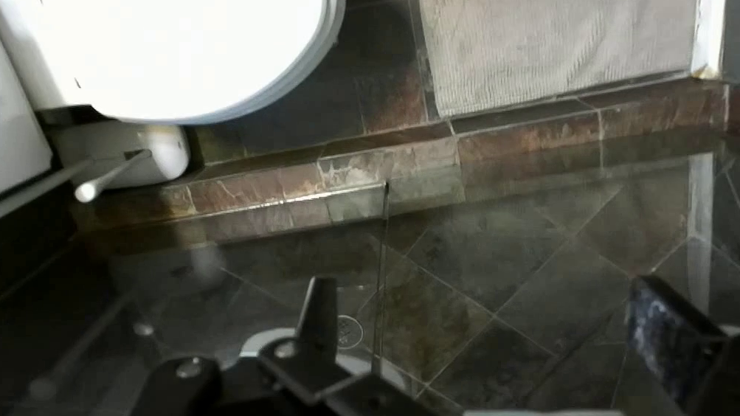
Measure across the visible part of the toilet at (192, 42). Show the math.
Physical size ≈ 55.2 cm
Opposite edges: (4, 42), (333, 42)
Apparent size = 333 − 4 = 329 px
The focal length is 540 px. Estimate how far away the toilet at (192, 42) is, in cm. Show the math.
Depth = focal length × physical size ÷ apparent size = 540 × 55.2 ÷ 329 = 90.6 cm
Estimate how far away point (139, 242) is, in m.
1.254
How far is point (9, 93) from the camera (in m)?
0.915
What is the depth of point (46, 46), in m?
0.910
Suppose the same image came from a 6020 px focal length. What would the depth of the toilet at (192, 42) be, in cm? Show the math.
Depth = focal length × physical size ÷ apparent size = 6020 × 55.2 ÷ 329 = 1010.0 cm
